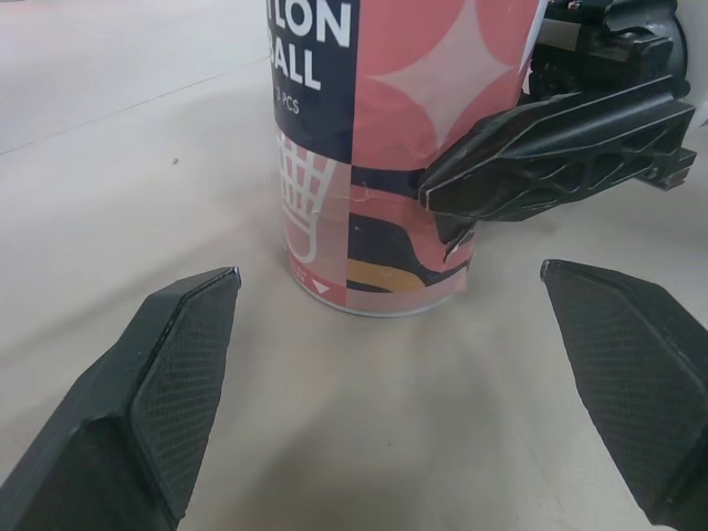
please estimate depth for the surface at (341, 115) Roughly 9.9 cm from the viewpoint.
Let me know the depth of the surface at (115, 264). Around 14.8 cm.
distance camera the surface at (480, 408) It's roughly 11.7 cm from the lens.
